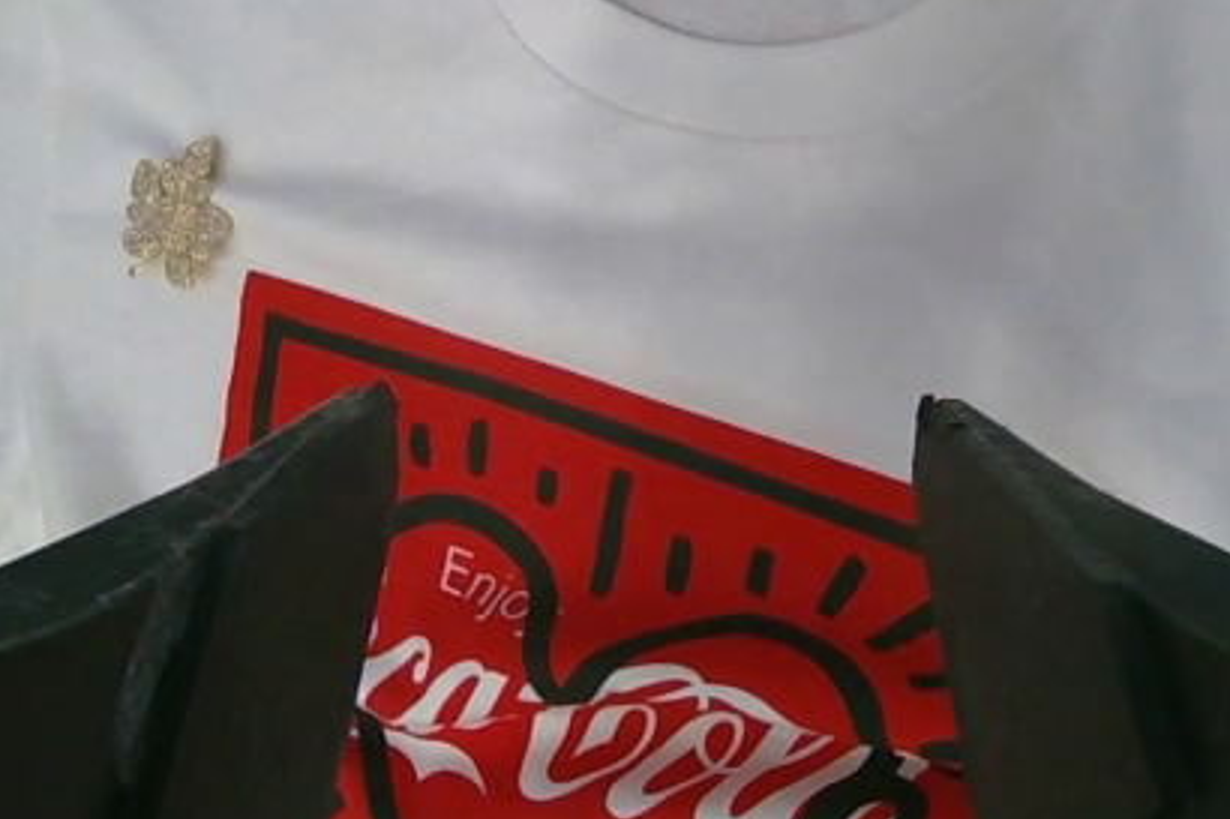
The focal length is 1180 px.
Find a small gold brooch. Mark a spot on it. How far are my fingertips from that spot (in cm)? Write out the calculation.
Where the fingertips would meet: pixel (648, 420), depth ≈ 14.9 cm
Small gold brooch: pixel (175, 226), depth ≈ 34.9 cm
Ahead = object depth - fingertip depth = 34.9 - 14.9 = 20.0 cm
Right of the fingertips ≈ -14.5 cm
Down from the fingertips ≈ -3.3 cm
Distance = √(ahead² + right² + down²) = √(20.0² + (-14.5)² + (-3.3)²) = 24.9 cm
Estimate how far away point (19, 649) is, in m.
0.066
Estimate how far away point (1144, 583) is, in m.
0.086
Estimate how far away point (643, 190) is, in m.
0.292
